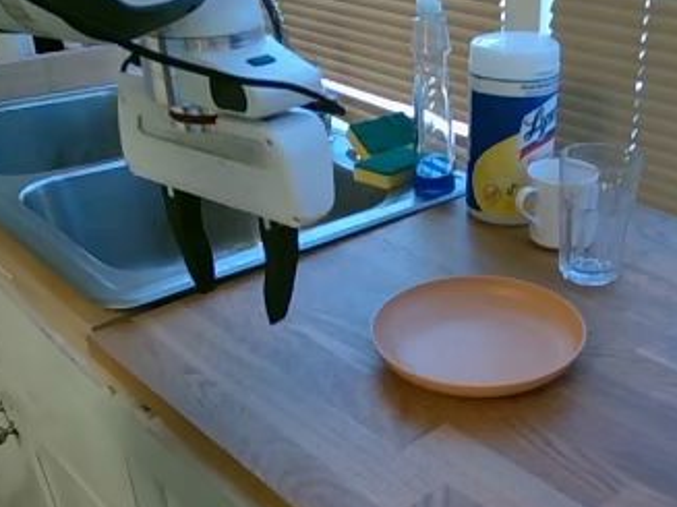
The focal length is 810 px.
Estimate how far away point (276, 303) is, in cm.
63.9
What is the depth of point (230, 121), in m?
0.55
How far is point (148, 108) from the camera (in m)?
0.61
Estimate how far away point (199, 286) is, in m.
0.69
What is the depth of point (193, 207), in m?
0.66
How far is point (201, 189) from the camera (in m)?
0.62
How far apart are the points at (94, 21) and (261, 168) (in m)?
0.14
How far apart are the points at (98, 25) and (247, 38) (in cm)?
11.4
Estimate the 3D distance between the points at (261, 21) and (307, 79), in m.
0.06
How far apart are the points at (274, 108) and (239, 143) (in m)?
0.06
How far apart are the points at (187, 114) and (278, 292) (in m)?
0.15
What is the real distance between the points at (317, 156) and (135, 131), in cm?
17.4
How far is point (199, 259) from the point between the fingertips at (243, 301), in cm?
5.0
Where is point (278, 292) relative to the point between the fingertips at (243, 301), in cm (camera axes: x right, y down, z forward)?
3.8, -0.4, -4.3
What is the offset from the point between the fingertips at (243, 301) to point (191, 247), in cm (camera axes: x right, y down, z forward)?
-4.0, -4.4, -1.0
